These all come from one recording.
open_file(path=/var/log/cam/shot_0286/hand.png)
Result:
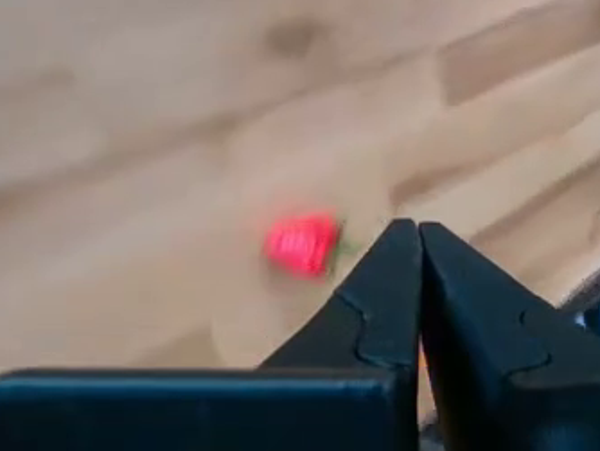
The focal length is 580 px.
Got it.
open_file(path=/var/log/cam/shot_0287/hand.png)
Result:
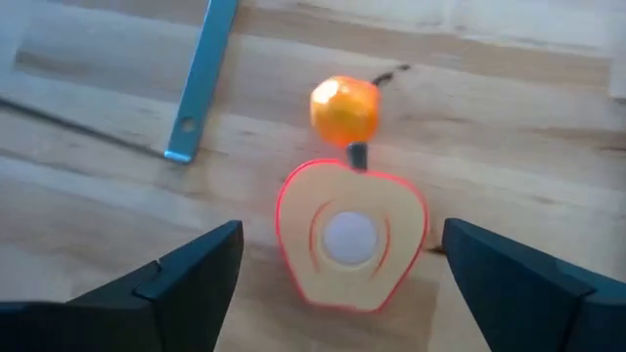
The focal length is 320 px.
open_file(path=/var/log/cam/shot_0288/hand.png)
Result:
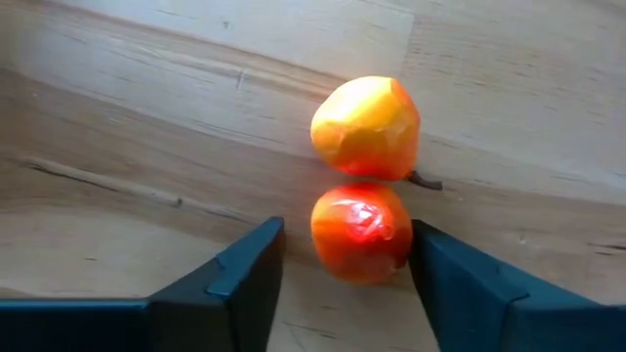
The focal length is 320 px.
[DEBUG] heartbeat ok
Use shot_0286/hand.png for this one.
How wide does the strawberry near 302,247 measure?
Best guess: 3.3 centimeters.
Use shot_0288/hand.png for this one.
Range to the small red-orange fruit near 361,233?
It's 7.9 centimeters away.
